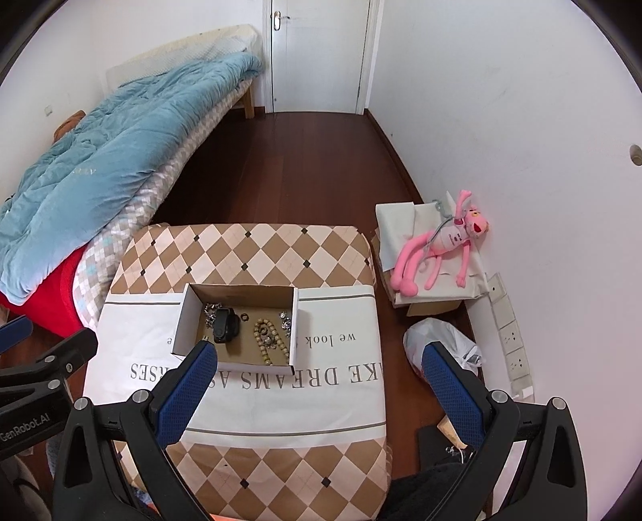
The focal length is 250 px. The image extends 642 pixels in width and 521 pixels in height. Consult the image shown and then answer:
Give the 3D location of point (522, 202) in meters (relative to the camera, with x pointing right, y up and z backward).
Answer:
(0.591, 0.202, -0.514)

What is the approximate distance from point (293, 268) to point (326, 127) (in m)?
1.801

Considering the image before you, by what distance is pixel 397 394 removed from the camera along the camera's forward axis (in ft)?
2.454

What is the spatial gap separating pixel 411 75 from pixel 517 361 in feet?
4.886

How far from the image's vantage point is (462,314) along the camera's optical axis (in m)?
0.841

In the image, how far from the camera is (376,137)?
1756 mm

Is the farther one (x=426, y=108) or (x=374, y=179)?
(x=374, y=179)

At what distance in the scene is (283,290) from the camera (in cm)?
37.3

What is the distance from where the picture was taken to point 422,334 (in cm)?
76.1

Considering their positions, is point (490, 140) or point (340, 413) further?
point (490, 140)

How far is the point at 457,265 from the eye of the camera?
2.597ft

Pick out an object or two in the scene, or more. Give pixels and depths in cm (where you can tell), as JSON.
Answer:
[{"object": "pink plush toy", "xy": [445, 245], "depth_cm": 77.8}, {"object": "white plastic bag", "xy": [433, 330], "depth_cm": 75.5}, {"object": "watch", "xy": [224, 321], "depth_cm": 34.6}, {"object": "door", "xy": [317, 52]}]

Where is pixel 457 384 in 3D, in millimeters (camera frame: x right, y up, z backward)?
(51, -42, -74)

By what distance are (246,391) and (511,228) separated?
31.57 inches

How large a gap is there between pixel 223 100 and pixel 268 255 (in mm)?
1167

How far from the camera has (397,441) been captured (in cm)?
65.5

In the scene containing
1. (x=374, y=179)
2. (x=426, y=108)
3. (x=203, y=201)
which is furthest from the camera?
(x=374, y=179)

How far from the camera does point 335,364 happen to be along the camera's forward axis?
1.220 ft
